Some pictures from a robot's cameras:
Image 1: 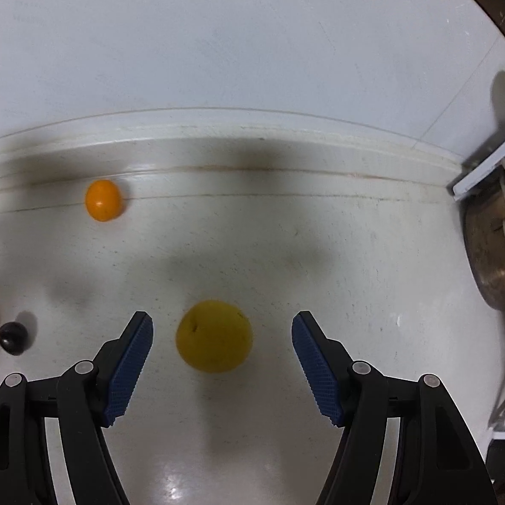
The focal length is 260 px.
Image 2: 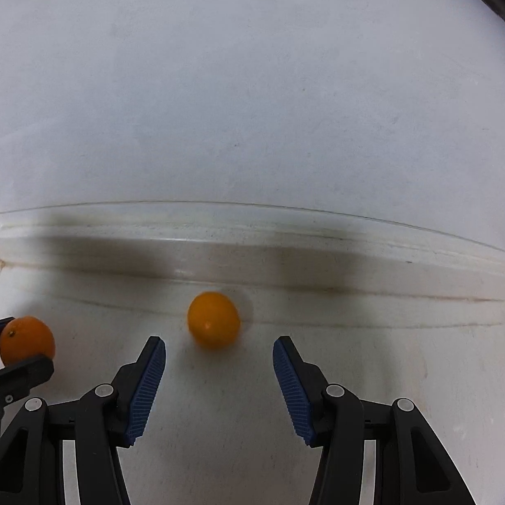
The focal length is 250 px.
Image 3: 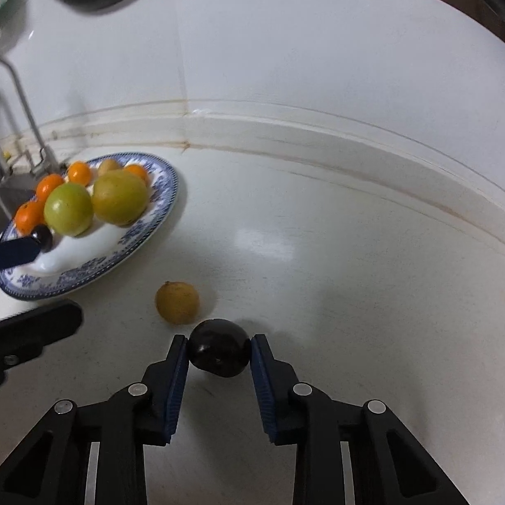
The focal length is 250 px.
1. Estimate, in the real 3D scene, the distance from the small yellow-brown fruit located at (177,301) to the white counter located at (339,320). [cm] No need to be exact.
Estimated: 10 cm.
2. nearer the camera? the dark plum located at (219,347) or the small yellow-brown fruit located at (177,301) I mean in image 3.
the dark plum
